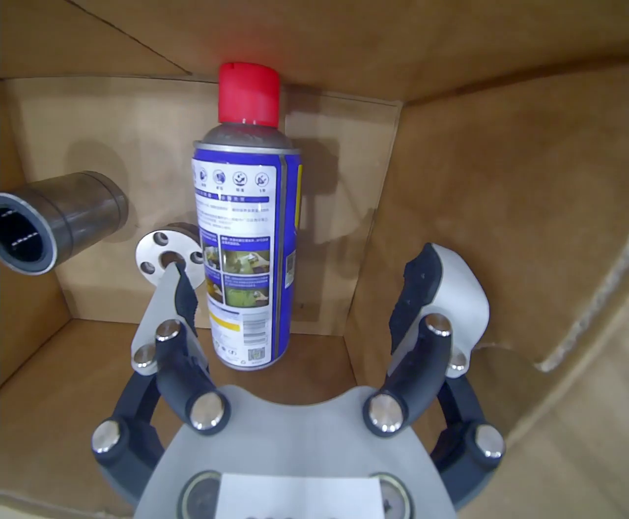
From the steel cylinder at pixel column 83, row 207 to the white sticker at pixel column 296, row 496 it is 18.7 centimeters.
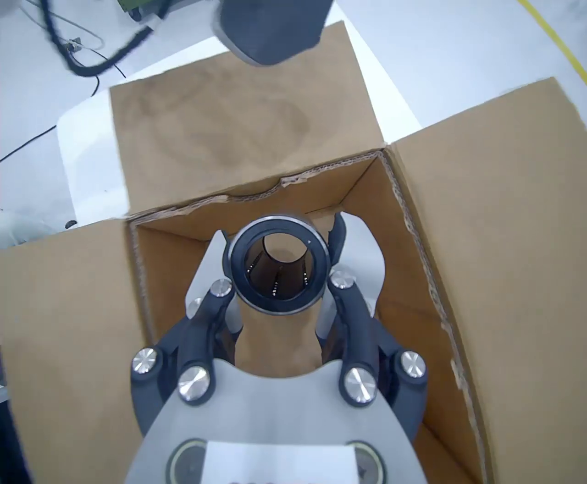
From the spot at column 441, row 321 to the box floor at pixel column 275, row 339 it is 21.7 centimeters.
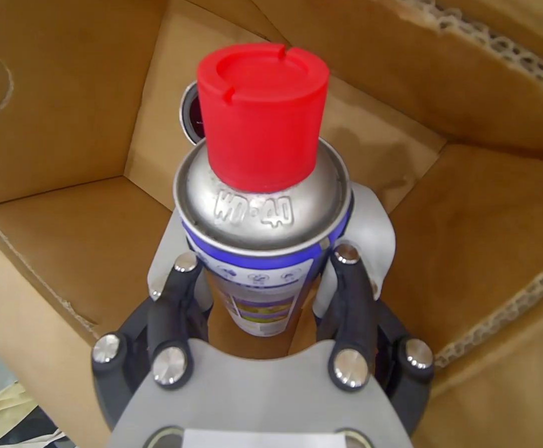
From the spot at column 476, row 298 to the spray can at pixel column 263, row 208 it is 7.7 centimeters.
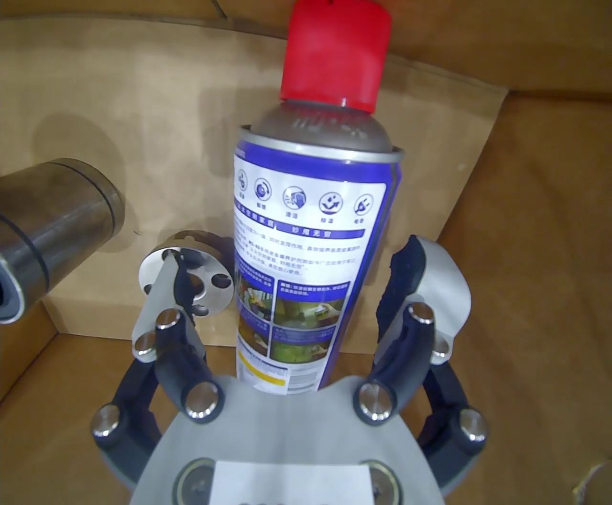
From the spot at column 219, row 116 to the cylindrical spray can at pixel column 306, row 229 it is 7.9 centimeters.
